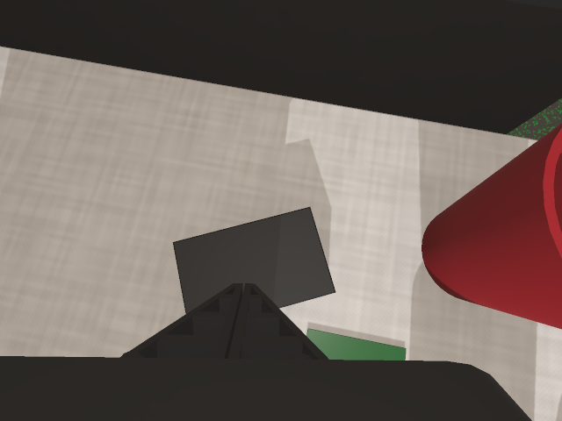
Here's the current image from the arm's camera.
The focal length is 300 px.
Along the camera's viewing axis, the box at (256,259) is 154 millimetres out.
The distance between the camera and the cup at (506,238) comes out to 102 millimetres.
Seen from the camera, of the surface at (540,124) and the surface at (327,189) the further one is the surface at (540,124).
In this photo, of the surface at (399,299) and the surface at (255,117), the one closer to the camera is the surface at (399,299).
The depth at the surface at (92,213) is 188 millimetres.
In camera coordinates, the surface at (172,85) has a depth of 210 millimetres.
distance from the surface at (133,204) to the cup at (506,238) is roughly 191 millimetres
A straight line from the surface at (172,85) to the box at (256,259) would be 141 millimetres long.
